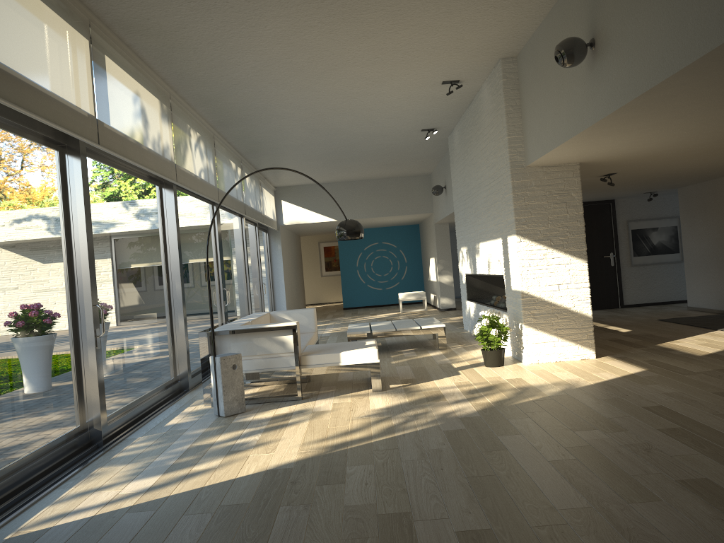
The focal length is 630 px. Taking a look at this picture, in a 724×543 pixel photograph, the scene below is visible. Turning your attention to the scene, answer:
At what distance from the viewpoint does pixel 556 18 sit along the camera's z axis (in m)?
4.98

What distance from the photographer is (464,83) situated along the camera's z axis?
23.0 feet

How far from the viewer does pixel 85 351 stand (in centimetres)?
437

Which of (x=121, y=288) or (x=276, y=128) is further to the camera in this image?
(x=276, y=128)

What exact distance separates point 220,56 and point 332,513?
4188 mm

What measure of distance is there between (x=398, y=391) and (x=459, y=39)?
316cm

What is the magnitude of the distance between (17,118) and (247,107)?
372 cm

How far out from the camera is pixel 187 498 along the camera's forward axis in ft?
10.3

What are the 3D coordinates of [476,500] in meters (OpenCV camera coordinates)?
(0.51, 1.06, 2.80)

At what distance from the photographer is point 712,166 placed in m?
7.48

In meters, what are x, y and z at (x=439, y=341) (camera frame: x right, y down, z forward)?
(0.96, 0.97, 7.76)

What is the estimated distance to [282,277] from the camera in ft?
45.7

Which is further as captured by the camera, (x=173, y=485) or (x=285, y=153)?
(x=285, y=153)

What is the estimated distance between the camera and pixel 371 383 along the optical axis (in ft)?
19.0

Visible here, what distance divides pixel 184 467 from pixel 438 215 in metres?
10.0

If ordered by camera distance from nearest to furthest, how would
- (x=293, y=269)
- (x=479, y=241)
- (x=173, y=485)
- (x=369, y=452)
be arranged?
(x=173, y=485) → (x=369, y=452) → (x=479, y=241) → (x=293, y=269)

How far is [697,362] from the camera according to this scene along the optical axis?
220 inches

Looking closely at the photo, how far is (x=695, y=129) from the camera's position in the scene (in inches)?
193

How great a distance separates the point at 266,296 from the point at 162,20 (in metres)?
8.90

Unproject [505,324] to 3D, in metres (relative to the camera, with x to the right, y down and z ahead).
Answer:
(1.40, 0.60, 6.15)

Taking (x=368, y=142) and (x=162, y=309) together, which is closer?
(x=162, y=309)

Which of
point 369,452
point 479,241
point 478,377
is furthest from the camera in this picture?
point 479,241

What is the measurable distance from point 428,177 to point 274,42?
8895 millimetres
